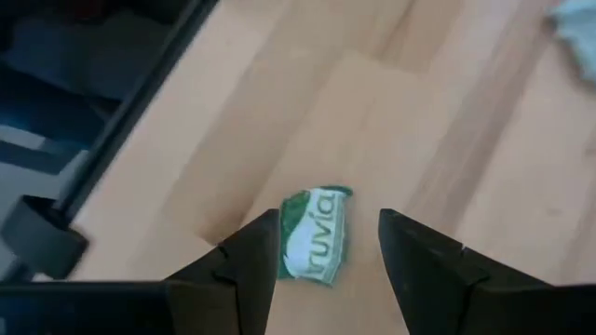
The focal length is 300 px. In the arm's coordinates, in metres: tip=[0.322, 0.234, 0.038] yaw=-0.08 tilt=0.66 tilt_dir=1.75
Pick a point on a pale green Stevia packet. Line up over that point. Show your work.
Pale green Stevia packet: at (313, 209)
Spot straight below the gripper: (336, 229)
Offset right in the picture ~ -0.011 m
Offset up in the picture ~ 0.009 m
Picture right, in the arm's axes = (cos(yaw), sin(yaw)) = (cos(-0.08), sin(-0.08)) = (0.997, -0.080)
Picture up, in the arm's axes = (-sin(yaw), cos(yaw)) = (0.080, 0.997)
Move = offset right * picture right + offset up * picture up = -0.011 * (0.997, -0.080) + 0.009 * (0.080, 0.997) = (-0.010, 0.010) m
Goal = tip + move = (0.322, 0.234) + (-0.010, 0.010) = (0.312, 0.244) m
Length of the move = sqrt((-0.010)**2 + 0.010**2) = 0.014 m
Already lined up (within 0.02 m)? 0.014 < 0.02, so yes
